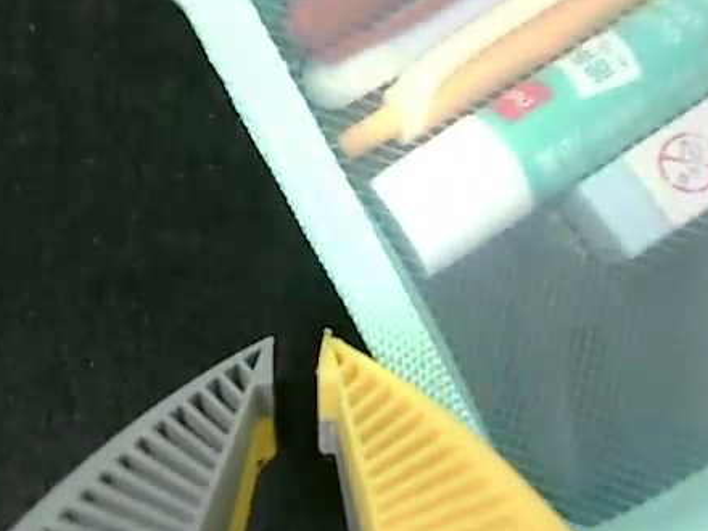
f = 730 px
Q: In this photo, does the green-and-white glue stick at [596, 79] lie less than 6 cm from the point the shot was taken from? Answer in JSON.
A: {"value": false}
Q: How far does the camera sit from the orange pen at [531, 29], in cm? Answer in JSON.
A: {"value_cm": 13.3}
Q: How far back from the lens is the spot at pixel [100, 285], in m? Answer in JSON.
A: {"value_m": 0.133}
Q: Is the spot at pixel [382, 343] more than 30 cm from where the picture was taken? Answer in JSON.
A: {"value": false}
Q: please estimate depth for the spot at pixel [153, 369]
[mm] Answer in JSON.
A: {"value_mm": 133}
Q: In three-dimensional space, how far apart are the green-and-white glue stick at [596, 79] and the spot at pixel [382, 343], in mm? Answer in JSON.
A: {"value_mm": 59}
